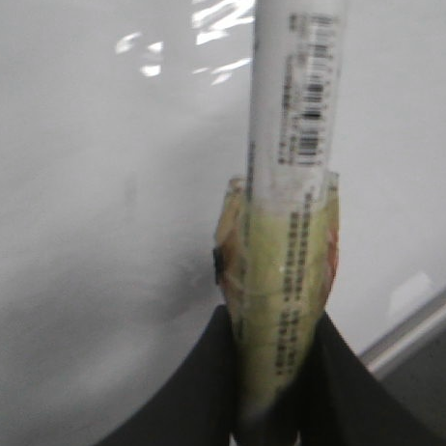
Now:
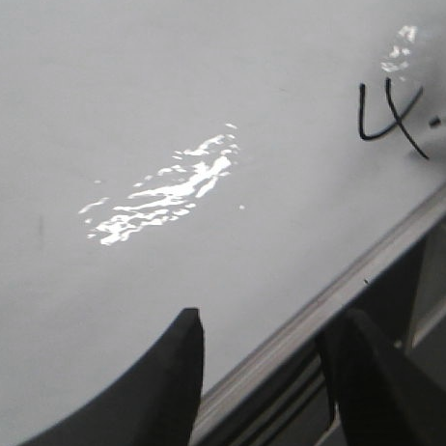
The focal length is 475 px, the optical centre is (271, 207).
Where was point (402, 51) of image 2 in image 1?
out of view
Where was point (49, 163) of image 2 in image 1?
[126, 113]
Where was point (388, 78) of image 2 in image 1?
out of view
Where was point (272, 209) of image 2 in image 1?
[434, 158]
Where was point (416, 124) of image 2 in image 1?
out of view
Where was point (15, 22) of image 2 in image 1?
out of view
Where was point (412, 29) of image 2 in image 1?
out of view
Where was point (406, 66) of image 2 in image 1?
out of view
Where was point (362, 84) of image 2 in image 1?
out of view
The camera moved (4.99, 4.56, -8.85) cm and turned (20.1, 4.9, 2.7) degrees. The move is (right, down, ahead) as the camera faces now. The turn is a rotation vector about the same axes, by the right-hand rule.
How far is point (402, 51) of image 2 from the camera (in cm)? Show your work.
Match in image 1: out of view, so can't triangulate
Depth by eye: about 32.2 cm
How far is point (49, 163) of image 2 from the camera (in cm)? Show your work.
Match in image 1: (126, 113)
Lens distortion: small
With the camera's turn undone = (126, 113) rotated by (-20.1, -4.9, -2.7) degrees = (80, 289)
Disparity in y = 289 - 163 = 126 px
Pixels from centre = 289 - 207 = 82 px
Depth = (focal length * move down - pixels from centre * move ahead) / disparity = (475 * 4.56 - 82 * (-8.85)) / 126 = (2166 - (-725.7)) / 126 = 2891.7 / 126 = 22.9 cm
